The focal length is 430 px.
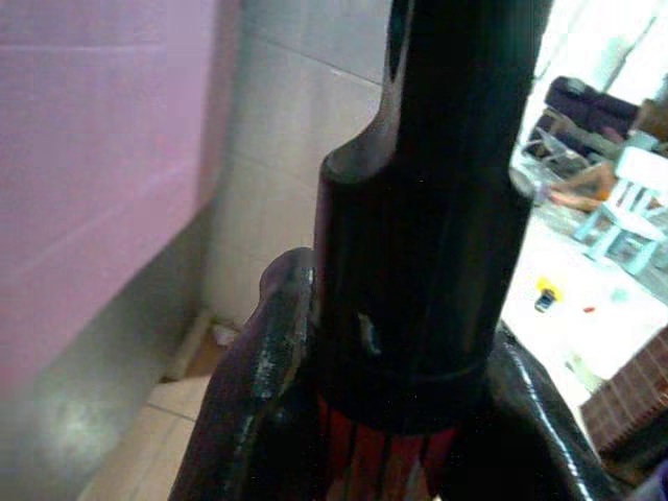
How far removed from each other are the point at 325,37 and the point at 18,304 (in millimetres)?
606

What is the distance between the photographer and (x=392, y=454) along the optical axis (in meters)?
0.059

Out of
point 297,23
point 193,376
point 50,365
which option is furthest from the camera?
point 193,376

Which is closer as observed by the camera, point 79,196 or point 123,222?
point 79,196

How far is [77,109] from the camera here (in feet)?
1.105

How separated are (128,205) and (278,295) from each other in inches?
17.75

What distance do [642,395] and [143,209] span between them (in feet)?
3.958

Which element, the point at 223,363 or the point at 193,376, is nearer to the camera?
the point at 223,363

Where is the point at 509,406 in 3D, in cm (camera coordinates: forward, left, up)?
(5.8, -2.4, -2.1)

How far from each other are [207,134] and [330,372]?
64.1 centimetres

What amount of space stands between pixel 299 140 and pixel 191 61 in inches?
12.46

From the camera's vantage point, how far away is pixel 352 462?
0.200ft

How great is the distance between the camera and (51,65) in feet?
0.980

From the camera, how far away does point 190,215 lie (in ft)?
2.229

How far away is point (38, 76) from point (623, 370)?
1.373 metres

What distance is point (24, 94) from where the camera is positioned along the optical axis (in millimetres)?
283

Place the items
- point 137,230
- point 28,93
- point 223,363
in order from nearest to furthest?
point 223,363
point 28,93
point 137,230

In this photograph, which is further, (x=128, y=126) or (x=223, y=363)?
(x=128, y=126)

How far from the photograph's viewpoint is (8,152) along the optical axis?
284mm

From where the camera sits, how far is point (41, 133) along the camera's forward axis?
0.307m

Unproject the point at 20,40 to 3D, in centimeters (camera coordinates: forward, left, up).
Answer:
(26.9, 20.3, 13.8)

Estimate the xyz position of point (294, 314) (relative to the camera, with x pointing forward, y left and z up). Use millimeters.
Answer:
(67, 7, -9)

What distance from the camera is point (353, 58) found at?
2.376 ft
